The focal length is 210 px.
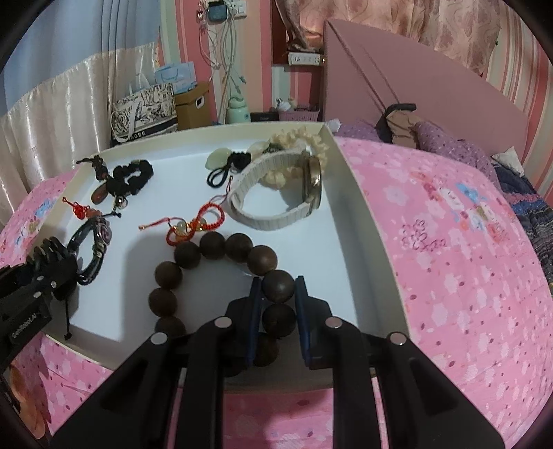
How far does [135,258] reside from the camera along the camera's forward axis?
14.7cm

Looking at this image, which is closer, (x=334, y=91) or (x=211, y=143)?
(x=211, y=143)

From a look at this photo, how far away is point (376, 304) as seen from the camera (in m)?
0.115

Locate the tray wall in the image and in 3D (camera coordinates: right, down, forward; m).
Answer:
(363,214), at (0.060, -0.009, 0.139)

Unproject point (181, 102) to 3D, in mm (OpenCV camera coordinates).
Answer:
(-374, -485, 667)

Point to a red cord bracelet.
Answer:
(194, 225)

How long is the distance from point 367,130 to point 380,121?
0.320 feet

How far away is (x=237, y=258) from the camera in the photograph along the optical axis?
138 millimetres

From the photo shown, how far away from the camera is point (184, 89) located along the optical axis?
26.51 inches

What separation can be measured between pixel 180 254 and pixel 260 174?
3.61 inches

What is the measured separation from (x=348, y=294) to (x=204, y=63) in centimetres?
111.2

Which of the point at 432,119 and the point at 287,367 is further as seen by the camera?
the point at 432,119

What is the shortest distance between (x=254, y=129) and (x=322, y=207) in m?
0.121

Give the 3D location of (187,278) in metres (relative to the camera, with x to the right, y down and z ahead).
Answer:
(-0.063, 0.036, 0.138)

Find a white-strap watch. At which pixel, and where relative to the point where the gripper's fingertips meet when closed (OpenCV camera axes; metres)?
(277, 193), offset (-0.001, -0.066, 0.061)

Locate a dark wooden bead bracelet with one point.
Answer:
[214,249]

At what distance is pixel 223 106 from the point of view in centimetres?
94.3

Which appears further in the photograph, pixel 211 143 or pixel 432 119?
pixel 432 119

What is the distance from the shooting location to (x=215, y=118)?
988 mm

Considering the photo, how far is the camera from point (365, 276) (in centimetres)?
13.3

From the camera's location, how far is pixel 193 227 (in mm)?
161
